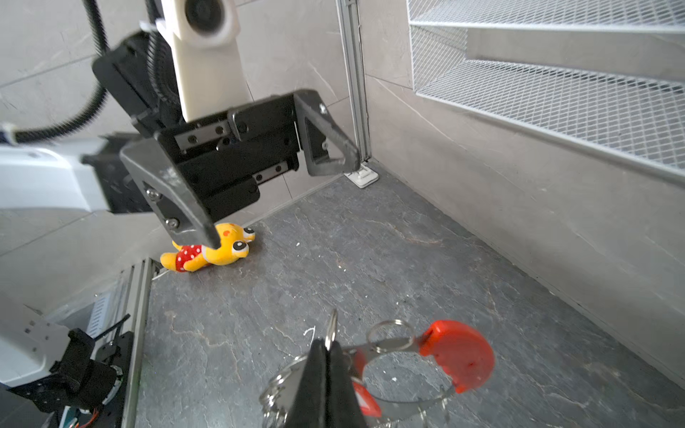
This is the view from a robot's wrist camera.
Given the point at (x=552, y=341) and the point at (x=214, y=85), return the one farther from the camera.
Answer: Of the point at (x=552, y=341) and the point at (x=214, y=85), the camera is farther from the point at (x=552, y=341).
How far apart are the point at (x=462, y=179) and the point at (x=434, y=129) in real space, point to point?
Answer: Measured point to point, the point at (x=462, y=179) and the point at (x=434, y=129) are 4.6 inches apart.
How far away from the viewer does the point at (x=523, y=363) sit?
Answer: The range from the camera to the point at (x=523, y=363) is 13.4 inches.
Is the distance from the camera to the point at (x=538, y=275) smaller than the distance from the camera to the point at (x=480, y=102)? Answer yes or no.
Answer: No
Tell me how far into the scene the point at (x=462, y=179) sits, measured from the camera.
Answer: As far as I can tell, the point at (x=462, y=179) is 19.6 inches from the camera.
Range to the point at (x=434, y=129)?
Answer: Along the camera's viewing axis, the point at (x=434, y=129) is 20.2 inches out.
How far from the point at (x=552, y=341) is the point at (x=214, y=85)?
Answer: distance from the point at (x=214, y=85) to the point at (x=552, y=341) is roughly 20.2 inches
